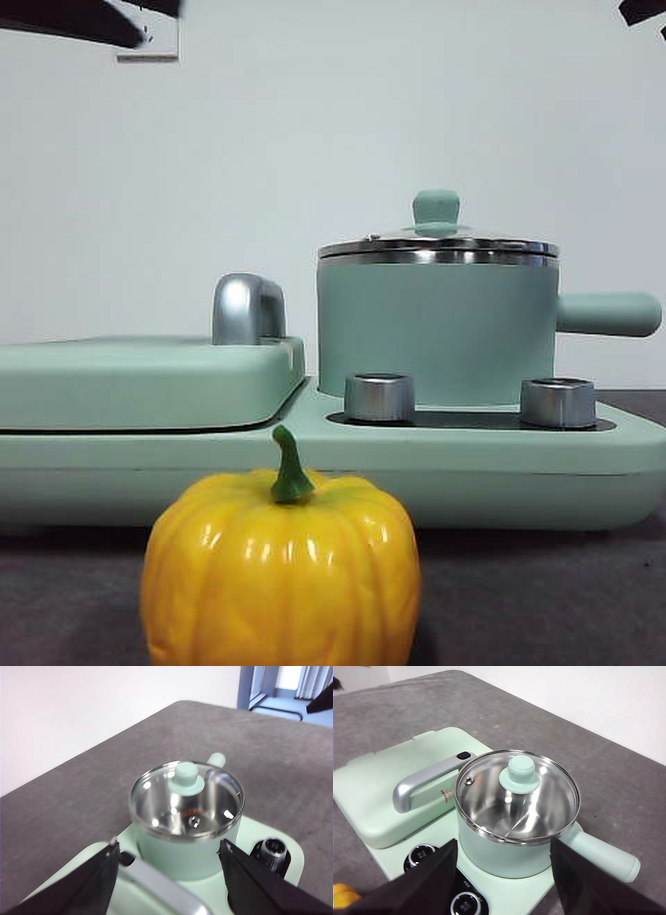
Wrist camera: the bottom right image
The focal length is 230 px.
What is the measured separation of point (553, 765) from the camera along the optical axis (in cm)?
32.6

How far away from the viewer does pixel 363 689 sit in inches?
30.66

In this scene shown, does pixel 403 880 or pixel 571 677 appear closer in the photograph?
pixel 403 880

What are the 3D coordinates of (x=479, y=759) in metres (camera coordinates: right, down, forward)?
(-0.034, -0.042, 0.324)

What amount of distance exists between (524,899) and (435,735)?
345mm

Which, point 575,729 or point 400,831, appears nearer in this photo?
point 400,831

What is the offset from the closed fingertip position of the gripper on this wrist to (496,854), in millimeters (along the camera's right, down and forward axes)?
(-10, 46, 146)

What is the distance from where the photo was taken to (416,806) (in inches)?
12.99

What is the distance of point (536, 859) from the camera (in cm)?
27.7

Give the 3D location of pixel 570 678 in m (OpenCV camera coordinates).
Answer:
(0.194, -0.327, 0.689)

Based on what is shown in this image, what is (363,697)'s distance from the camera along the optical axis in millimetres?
740

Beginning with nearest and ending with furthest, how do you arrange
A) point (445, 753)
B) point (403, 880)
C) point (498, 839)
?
point (403, 880)
point (498, 839)
point (445, 753)

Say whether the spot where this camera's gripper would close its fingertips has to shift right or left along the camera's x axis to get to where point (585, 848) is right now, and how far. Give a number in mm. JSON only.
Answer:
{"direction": "right", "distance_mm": 96}

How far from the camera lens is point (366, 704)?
70.8cm

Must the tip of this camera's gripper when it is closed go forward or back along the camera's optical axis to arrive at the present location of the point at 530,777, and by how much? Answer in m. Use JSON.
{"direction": "forward", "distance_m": 0.146}

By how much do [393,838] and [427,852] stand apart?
58 millimetres

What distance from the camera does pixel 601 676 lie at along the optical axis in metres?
0.63

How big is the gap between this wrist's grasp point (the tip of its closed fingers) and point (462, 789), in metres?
0.18

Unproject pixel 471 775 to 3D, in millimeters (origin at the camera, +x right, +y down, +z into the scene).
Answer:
(-44, -20, 316)

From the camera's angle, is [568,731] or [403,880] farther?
[568,731]

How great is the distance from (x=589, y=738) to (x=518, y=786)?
19.24 inches

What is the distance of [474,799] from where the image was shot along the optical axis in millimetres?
311

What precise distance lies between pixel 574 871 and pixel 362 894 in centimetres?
34.7

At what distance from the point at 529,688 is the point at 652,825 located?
571mm

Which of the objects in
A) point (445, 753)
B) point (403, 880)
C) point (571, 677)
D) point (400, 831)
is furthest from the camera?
point (571, 677)

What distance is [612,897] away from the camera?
0.07m

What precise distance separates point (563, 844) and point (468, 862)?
0.23m
